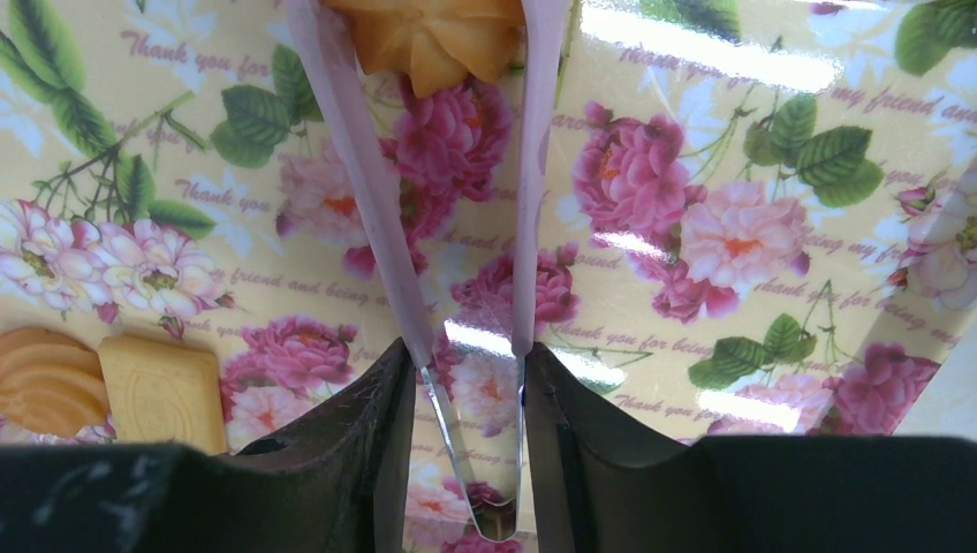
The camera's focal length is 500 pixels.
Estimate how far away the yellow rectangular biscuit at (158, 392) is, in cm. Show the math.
Real span: about 3.6 cm
Opposite edges: (106, 385), (219, 402)
Span in pixels = sqrt((219 - 106)^2 + (402 - 385)^2) = 114 px
Depth = focal length * real span / span in pixels = 500 * 3.6 / 114 = 15.8 cm
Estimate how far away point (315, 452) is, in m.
0.07
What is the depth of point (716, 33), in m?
0.11
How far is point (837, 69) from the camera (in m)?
0.11
